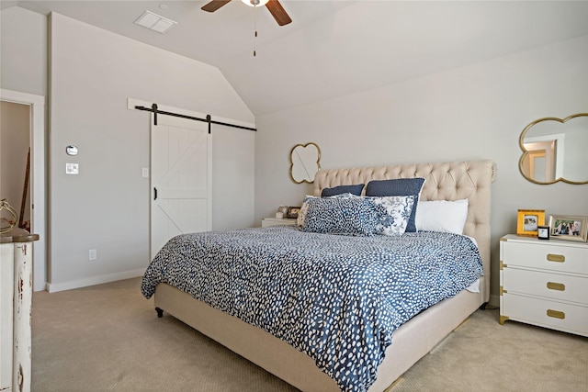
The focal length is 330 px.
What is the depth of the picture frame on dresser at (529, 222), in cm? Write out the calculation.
Edge pixels: (516, 222), (545, 222)
Real span ≈ 24.4 cm
Span in the image = 545 - 516 = 29 px
Distance from the camera = focal length * real span / span in the image = 330 * 24.4 / 29 = 277.7 cm
